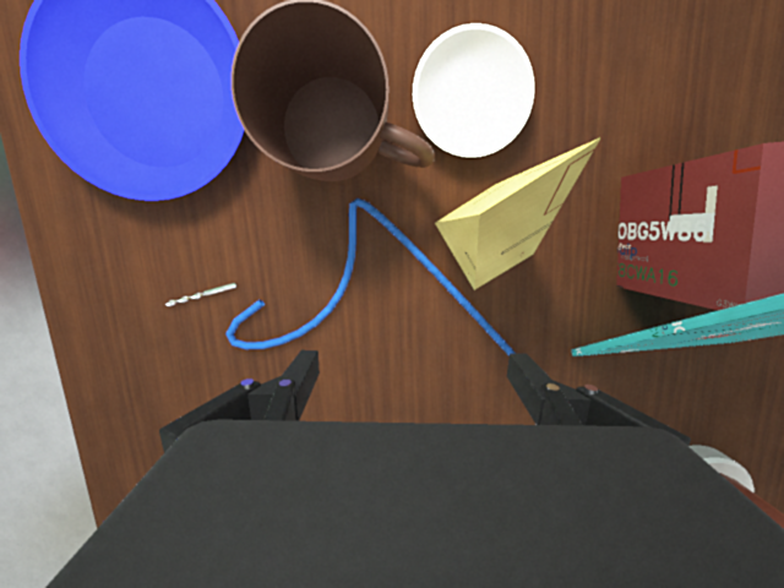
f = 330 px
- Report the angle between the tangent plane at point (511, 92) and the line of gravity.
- Roughly 50°.
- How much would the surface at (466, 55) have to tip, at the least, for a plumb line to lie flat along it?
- Roughly 54°.
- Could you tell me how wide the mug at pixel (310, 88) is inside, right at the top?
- Roughly 8.5 cm.
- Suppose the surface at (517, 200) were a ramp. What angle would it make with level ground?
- Roughly 63°.
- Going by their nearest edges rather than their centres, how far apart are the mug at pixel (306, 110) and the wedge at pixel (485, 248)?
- Roughly 3.7 cm.
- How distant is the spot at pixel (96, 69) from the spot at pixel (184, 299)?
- Roughly 18.1 cm.
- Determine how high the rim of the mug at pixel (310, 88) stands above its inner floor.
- Roughly 7.2 cm.
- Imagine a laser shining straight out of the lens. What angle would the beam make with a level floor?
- Roughly 79°.
